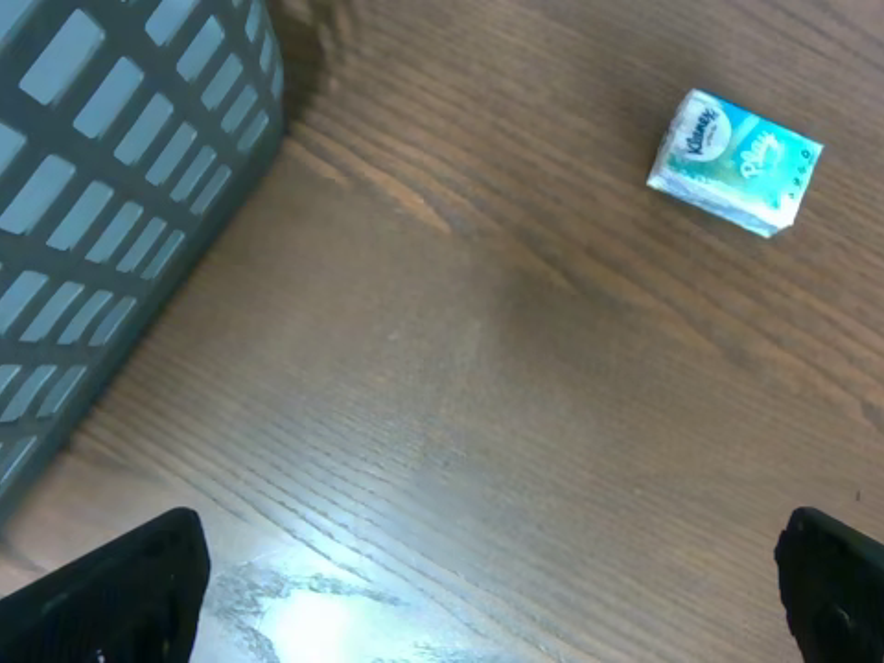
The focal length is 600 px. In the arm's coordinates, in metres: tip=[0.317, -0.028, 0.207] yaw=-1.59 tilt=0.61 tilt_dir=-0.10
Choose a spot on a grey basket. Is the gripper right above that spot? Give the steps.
Grey basket: at (87, 111)
Where the gripper would land: (461, 462)
Offset right in the picture ≈ -0.116 m
Offset up in the picture ≈ 0.110 m
Picture right, in the arm's axes = (cos(yaw), sin(yaw)) = (cos(-1.59), sin(-1.59)) = (-0.019, -1.000)
Picture up, in the arm's axes = (-sin(yaw), cos(yaw)) = (1.000, -0.019)
Move = offset right × picture right + offset up × picture up = -0.116 × (-0.019, -1.000) + 0.110 × (1.000, -0.019) = (0.112, 0.114) m
Goal = tip + move = (0.317, -0.028) + (0.112, 0.114) = (0.429, 0.086) m
Length of the move = √(0.112² + 0.114²) = 0.160 m
Lined up (within 0.02 m)? 0.160 ≥ 0.02, so no
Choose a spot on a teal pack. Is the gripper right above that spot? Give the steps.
Teal pack: at (733, 166)
Where the gripper would land: (461, 462)
Offset right in the picture ≈ 0.136 m
Offset up in the picture ≈ 0.152 m
Picture right, in the arm's axes = (cos(yaw), sin(yaw)) = (cos(-1.59), sin(-1.59)) = (-0.019, -1.000)
Picture up, in the arm's axes = (-sin(yaw), cos(yaw)) = (1.000, -0.019)
Move = offset right × picture right + offset up × picture up = 0.136 × (-0.019, -1.000) + 0.152 × (1.000, -0.019) = (0.149, -0.139) m
Goal = tip + move = (0.317, -0.028) + (0.149, -0.139) = (0.466, -0.167) m
Length of the move = √(0.149² + (-0.139)²) = 0.204 m
Lined up (within 0.02 m)? 0.204 ≥ 0.02, so no
